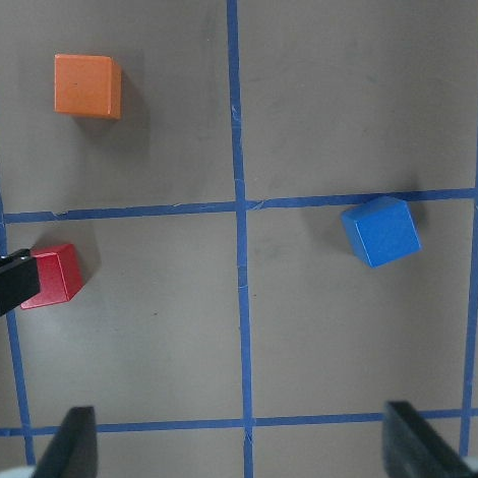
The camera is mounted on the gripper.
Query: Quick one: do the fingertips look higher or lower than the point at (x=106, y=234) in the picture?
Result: Lower
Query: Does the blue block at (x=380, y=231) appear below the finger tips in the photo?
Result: No
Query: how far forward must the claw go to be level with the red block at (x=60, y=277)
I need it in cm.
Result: 27.7 cm
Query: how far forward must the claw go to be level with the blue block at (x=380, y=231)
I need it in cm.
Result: 27.0 cm
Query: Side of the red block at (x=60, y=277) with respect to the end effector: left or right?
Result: Left
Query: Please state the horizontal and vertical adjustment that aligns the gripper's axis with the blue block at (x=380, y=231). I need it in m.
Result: Right 0.148 m; up 0.040 m
